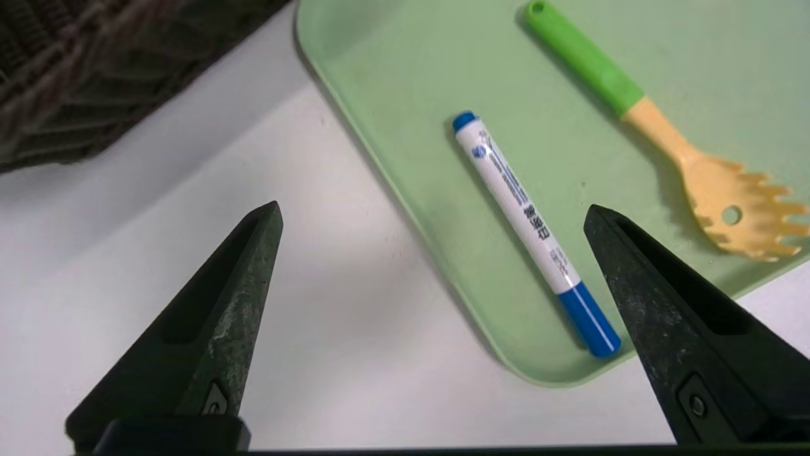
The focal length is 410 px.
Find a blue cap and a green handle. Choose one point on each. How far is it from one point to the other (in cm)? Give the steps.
Blue cap: at (590, 320), depth ≈ 20.5 cm
Green handle: at (596, 67), depth ≈ 20.7 cm
Offset across the image ≈ 12.9 cm
Depth offset = 20.7 - 20.5 = 0.2 cm
Distance = sqrt(offset across the image^2 + depth offset^2) = sqrt(12.9^2 + 0.2^2) = 12.9 cm
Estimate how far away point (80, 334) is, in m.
0.27
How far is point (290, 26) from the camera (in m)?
0.25
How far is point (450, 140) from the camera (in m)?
0.23
